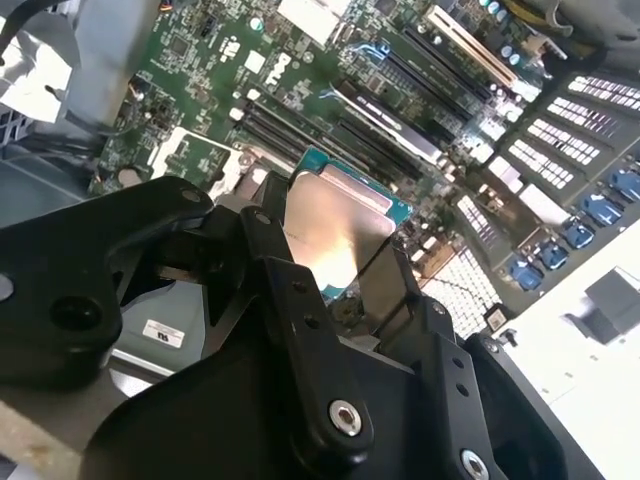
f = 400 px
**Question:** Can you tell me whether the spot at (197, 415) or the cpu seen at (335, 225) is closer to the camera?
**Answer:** the spot at (197, 415)

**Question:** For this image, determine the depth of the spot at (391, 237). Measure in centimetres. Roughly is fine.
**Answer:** ~15 centimetres

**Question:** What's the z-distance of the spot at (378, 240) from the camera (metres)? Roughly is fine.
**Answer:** ~0.15 metres

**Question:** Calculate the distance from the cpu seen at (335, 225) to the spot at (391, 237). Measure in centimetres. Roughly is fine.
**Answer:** ~2 centimetres

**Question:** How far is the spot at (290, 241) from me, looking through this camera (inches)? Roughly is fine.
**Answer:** ~6 inches

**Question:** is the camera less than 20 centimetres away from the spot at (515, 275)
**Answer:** no

